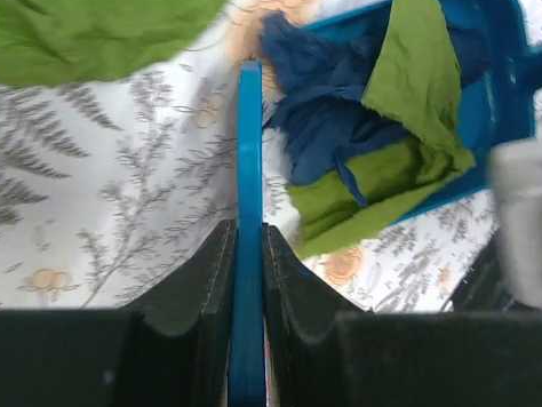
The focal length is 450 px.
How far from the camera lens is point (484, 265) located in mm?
359

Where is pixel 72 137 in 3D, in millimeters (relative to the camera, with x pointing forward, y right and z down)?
(188, -85, -28)

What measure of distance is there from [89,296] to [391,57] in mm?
179

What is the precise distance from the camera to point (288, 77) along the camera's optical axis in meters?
0.213

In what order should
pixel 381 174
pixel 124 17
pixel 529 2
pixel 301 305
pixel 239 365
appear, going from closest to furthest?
pixel 301 305 < pixel 239 365 < pixel 124 17 < pixel 381 174 < pixel 529 2

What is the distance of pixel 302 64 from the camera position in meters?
0.211

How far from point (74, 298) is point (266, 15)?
164 mm

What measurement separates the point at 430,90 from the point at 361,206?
7.4 cm

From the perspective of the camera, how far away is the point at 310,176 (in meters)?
0.230

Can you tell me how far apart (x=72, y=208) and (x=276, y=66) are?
11.5cm

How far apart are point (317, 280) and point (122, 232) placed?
5.62 inches

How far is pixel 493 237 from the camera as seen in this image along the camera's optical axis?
350 millimetres

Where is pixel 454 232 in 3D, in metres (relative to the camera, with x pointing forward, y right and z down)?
(0.326, 0.131, 0.020)

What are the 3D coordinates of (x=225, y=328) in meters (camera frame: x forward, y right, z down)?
(0.104, -0.010, 0.029)

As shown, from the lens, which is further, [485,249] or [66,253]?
[485,249]

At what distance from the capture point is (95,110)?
188 millimetres

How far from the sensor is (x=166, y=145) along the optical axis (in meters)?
0.208

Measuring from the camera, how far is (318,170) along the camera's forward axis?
22.9 centimetres

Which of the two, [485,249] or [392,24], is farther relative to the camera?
[485,249]

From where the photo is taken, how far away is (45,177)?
0.189 meters

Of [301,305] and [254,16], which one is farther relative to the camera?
[254,16]

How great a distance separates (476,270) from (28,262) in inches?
12.30

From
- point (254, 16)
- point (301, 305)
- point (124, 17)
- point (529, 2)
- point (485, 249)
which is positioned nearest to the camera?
point (301, 305)
